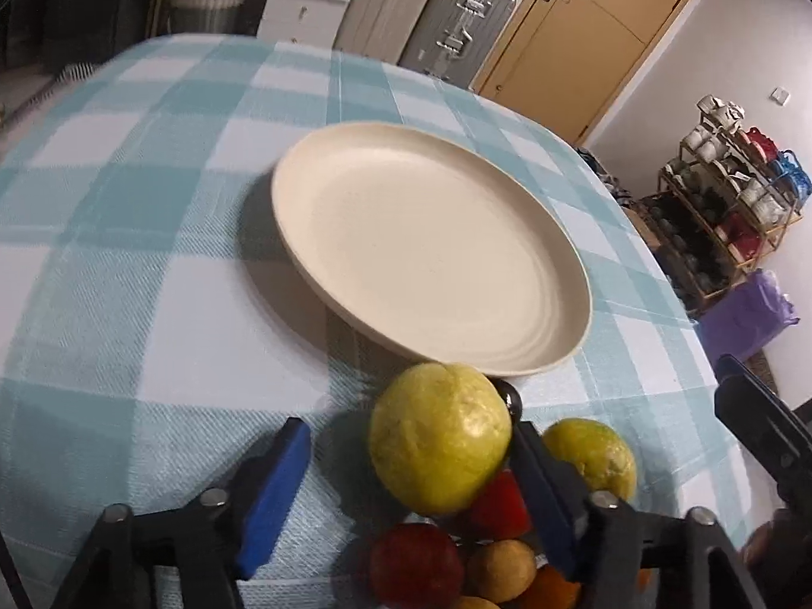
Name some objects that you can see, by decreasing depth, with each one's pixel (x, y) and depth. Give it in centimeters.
- beige plate: [428, 249]; 20.5 cm
- yellow green round fruit: [602, 458]; 11.8 cm
- red fruit: [500, 512]; 11.2 cm
- small brown fruit: [500, 571]; 10.2 cm
- yellow green round fruit: [438, 433]; 10.0 cm

